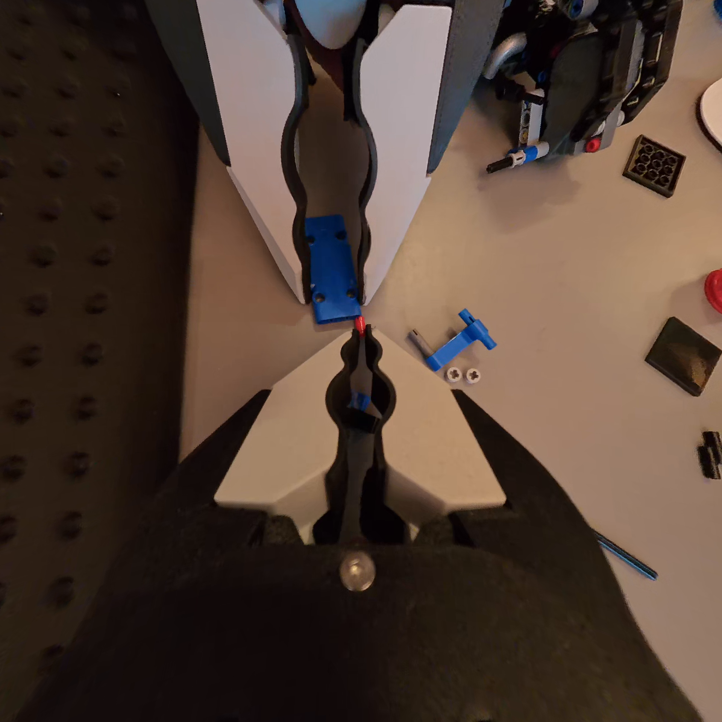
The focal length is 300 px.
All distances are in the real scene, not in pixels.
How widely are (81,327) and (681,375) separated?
291 mm

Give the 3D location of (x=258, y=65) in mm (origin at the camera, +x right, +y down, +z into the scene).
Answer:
(-30, -87, 89)

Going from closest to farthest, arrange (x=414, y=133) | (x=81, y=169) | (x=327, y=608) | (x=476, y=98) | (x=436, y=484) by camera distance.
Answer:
1. (x=327, y=608)
2. (x=436, y=484)
3. (x=414, y=133)
4. (x=81, y=169)
5. (x=476, y=98)

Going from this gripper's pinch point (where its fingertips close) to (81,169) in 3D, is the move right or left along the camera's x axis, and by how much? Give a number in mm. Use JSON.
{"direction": "left", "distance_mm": 128}

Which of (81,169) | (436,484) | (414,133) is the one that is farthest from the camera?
(81,169)

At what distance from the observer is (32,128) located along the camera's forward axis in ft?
0.46

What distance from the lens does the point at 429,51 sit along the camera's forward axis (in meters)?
0.09

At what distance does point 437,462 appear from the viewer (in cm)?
7.2

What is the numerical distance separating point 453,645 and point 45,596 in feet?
0.48

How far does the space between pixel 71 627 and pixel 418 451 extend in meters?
0.14

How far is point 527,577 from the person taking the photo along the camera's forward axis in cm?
4.9

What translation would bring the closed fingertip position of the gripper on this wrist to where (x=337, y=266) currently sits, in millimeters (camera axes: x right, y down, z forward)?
(-13, -34, 2)

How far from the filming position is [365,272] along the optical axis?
0.14 meters

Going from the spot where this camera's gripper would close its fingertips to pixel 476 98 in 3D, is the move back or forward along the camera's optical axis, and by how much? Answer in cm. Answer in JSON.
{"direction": "forward", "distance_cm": 3.6}

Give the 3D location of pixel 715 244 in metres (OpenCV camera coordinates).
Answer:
(0.213, -0.070, 0.182)

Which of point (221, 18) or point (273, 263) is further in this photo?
point (273, 263)

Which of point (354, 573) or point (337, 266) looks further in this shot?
point (337, 266)

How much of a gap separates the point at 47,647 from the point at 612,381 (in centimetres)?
26.4

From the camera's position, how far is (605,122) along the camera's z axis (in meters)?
0.15

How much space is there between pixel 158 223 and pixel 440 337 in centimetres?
14.7

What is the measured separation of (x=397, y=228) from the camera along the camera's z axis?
0.402 ft

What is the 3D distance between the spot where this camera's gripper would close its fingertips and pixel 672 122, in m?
0.25

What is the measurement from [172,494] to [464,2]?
0.14 metres

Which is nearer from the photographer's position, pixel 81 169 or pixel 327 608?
pixel 327 608

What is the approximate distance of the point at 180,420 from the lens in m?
0.14

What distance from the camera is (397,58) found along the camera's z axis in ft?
0.29

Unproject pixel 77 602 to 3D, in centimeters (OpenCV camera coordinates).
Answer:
(-10.1, 8.6, 10.8)
